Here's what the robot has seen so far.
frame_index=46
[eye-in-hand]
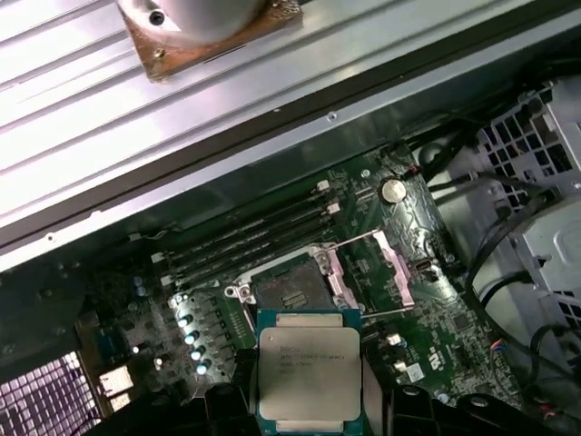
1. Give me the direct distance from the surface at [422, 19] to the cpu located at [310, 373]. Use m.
0.337 m.
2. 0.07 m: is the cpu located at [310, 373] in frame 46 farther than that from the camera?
Yes.
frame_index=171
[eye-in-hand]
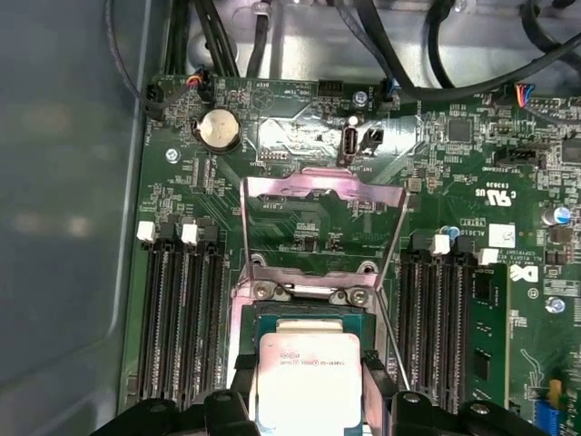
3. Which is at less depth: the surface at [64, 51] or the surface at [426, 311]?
The surface at [64, 51].
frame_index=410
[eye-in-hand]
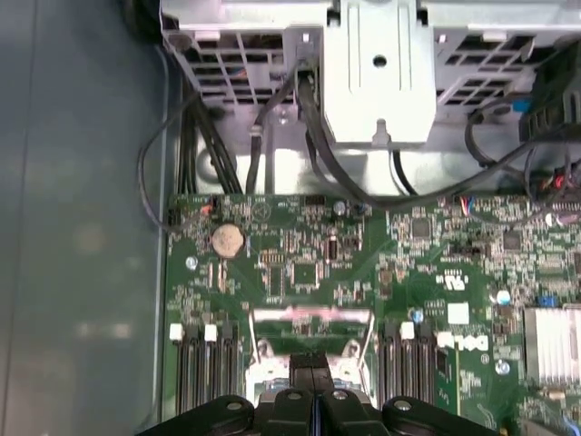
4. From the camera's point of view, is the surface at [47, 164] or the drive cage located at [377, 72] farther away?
The drive cage located at [377, 72].
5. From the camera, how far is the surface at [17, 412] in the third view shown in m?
0.111 m.
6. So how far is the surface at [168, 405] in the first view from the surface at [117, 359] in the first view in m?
0.232 m.
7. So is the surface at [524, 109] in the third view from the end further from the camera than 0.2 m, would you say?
Yes.
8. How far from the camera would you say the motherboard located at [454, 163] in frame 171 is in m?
0.183 m.
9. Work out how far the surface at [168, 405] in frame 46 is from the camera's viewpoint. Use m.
0.100 m.
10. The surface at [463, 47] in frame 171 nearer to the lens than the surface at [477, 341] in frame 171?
No.
